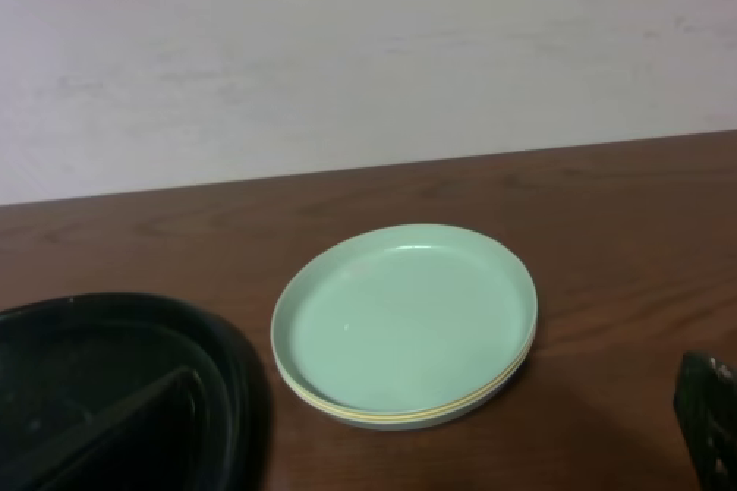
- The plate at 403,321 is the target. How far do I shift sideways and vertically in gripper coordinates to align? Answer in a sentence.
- To line the gripper up with the plate at 403,321 in its own frame, it should move 1.8 cm left and 13.4 cm down.
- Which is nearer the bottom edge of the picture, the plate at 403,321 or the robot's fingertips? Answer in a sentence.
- The robot's fingertips are nearer the bottom of the picture than the plate at 403,321.
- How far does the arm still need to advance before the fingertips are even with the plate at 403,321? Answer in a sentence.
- The remaining forward travel before the fingers are even with the plate at 403,321 is 21.1 cm.
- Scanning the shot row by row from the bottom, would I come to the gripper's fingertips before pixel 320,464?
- No.
